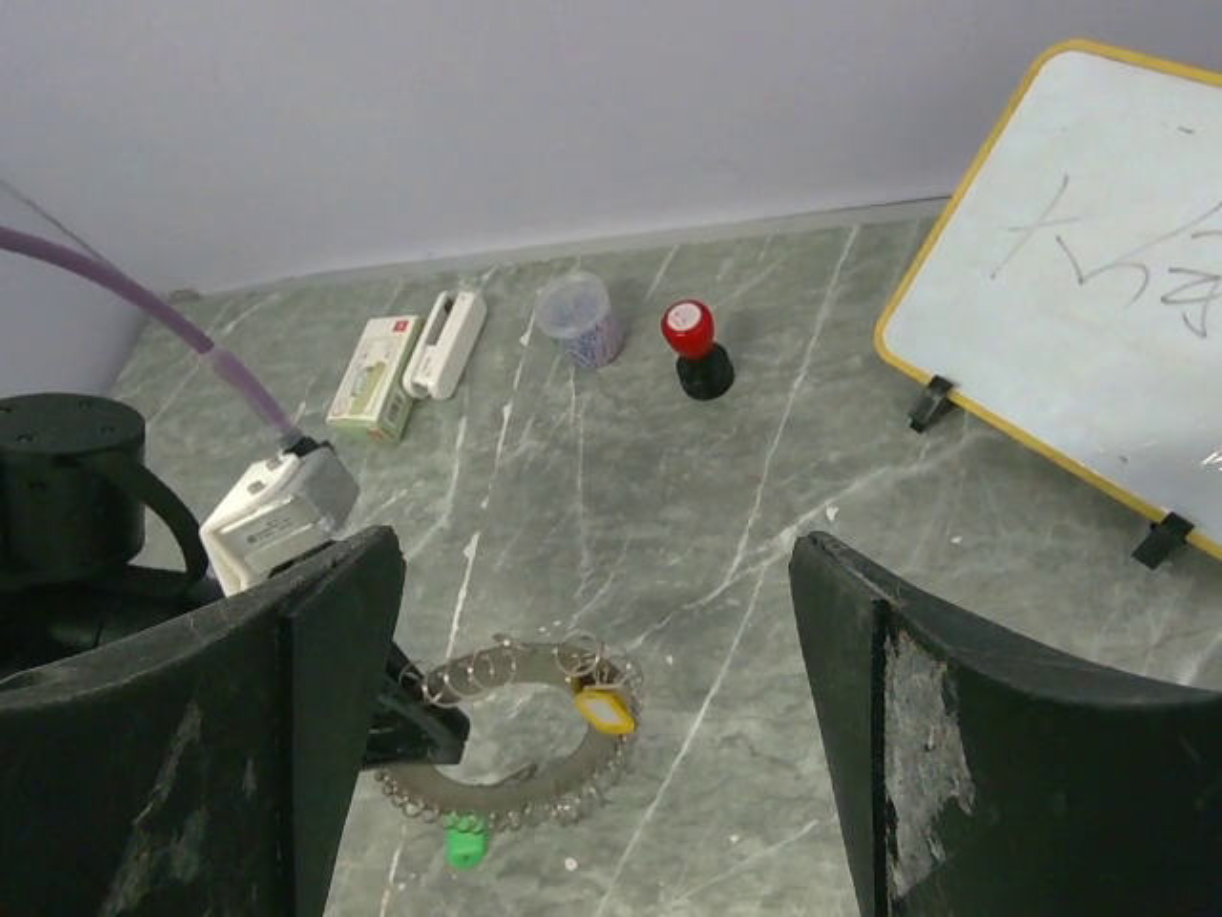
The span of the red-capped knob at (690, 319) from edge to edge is 3 centimeters.
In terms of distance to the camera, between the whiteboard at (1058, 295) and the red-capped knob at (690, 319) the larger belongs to the red-capped knob.
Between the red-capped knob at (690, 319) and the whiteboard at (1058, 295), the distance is 22 centimeters.
